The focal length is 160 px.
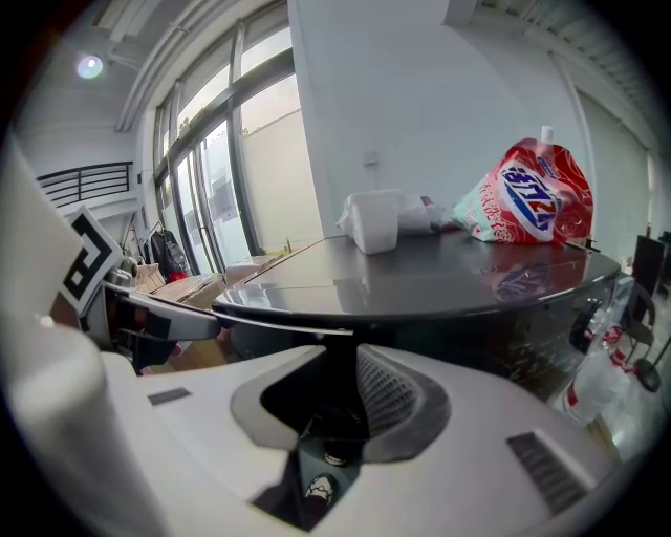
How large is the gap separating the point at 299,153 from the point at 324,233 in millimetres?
817

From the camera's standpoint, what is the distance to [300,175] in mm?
1237

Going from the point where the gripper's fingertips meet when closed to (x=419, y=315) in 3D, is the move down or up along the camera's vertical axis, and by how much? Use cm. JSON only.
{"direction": "up", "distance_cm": 2.0}

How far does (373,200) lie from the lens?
21.0 cm

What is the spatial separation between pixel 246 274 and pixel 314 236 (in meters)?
0.665

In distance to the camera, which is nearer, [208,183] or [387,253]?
[387,253]

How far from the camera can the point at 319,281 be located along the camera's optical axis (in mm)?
169

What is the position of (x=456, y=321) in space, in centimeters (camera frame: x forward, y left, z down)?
(8.7, -7.4, 3.7)

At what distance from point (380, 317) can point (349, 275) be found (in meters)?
0.078

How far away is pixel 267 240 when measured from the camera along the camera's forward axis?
1.558 metres

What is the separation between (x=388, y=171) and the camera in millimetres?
822

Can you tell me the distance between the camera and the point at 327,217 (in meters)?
0.975

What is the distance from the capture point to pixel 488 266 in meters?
0.133

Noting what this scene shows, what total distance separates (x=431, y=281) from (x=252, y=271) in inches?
52.48

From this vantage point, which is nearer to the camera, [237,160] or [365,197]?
[365,197]

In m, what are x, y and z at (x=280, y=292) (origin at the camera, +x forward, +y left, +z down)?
(0.166, 0.068, 0.030)

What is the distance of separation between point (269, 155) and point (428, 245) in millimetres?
1668

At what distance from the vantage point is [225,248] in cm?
177.6

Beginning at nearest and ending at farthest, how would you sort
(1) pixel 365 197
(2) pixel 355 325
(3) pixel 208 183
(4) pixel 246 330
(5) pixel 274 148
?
(2) pixel 355 325 → (4) pixel 246 330 → (1) pixel 365 197 → (5) pixel 274 148 → (3) pixel 208 183

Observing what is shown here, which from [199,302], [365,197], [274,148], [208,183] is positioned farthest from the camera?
[208,183]

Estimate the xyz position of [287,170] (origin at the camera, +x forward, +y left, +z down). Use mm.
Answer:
(1253, 493, -854)

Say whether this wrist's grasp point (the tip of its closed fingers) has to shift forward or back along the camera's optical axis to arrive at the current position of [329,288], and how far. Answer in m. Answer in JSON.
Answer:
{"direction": "forward", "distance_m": 0.049}

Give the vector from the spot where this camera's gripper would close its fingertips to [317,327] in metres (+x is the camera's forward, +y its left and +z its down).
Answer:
(0.018, 0.014, -0.001)

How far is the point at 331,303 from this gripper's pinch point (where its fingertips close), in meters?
0.031

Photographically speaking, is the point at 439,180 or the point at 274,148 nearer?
the point at 439,180

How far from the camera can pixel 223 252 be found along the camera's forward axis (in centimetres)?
181.2

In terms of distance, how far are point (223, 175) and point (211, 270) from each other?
1316 millimetres
